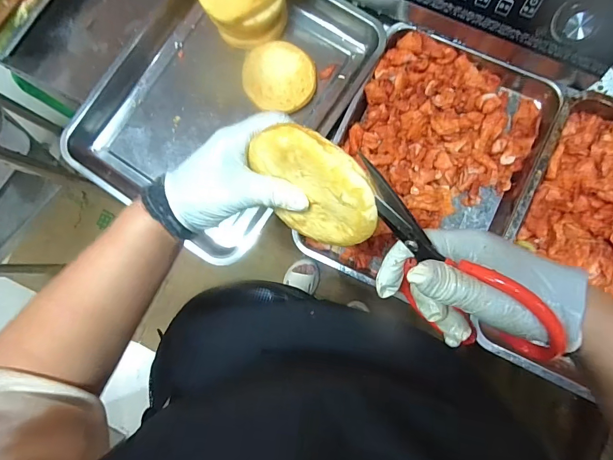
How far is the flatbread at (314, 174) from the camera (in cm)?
28.9
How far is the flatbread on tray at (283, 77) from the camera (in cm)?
59.1
